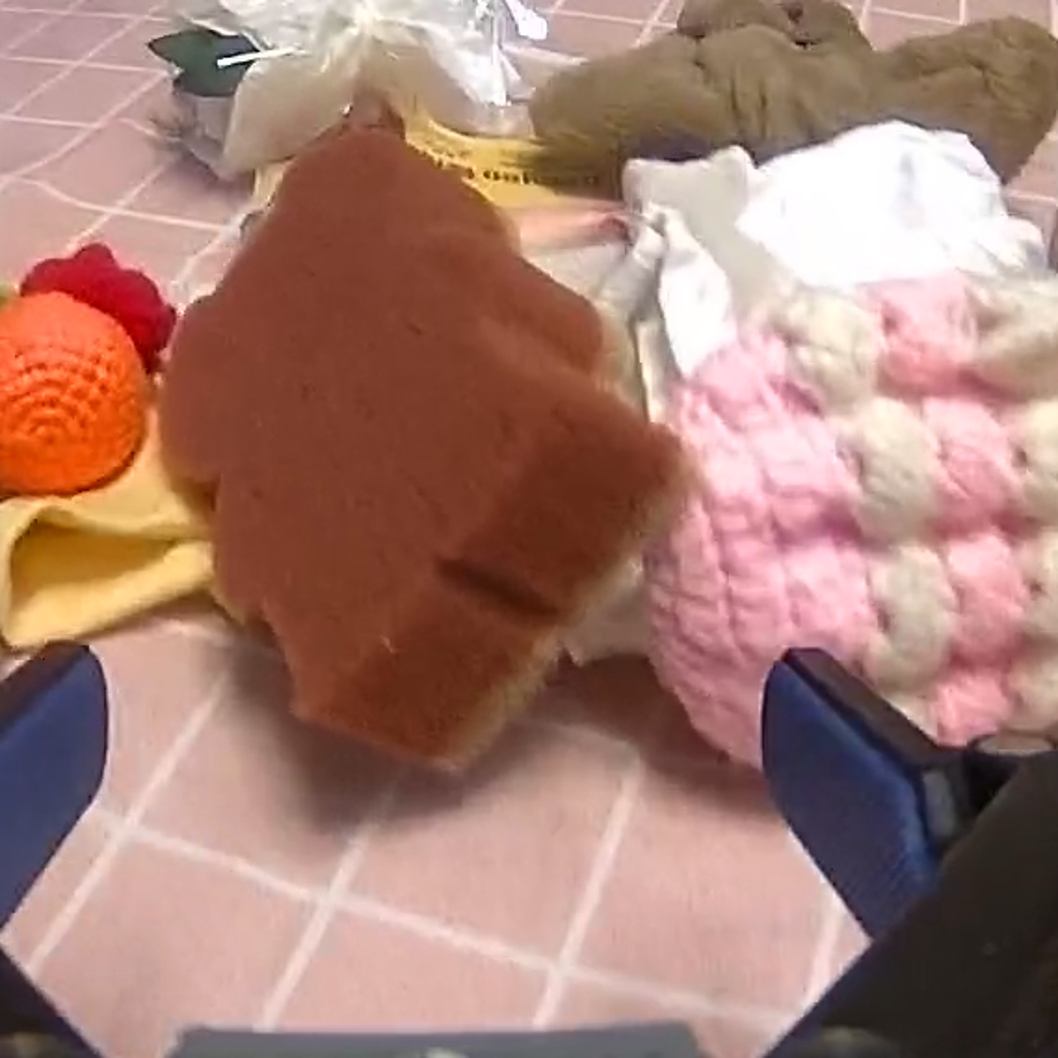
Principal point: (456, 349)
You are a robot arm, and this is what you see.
In the camera's frame, with x forward, y left, z up, what is the (x, y, z) position of the rust-brown bear-shaped sponge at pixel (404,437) in cm?
(20.3, 0.5, -1.3)
